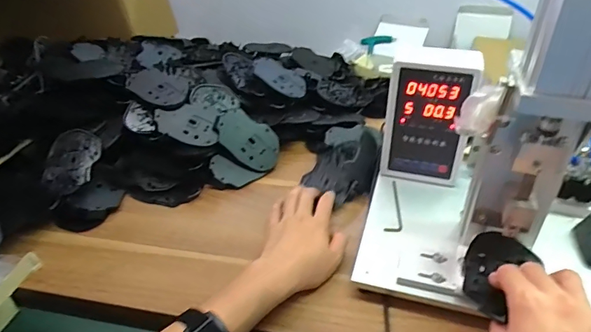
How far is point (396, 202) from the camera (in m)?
0.577
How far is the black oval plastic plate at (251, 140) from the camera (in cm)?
67.8
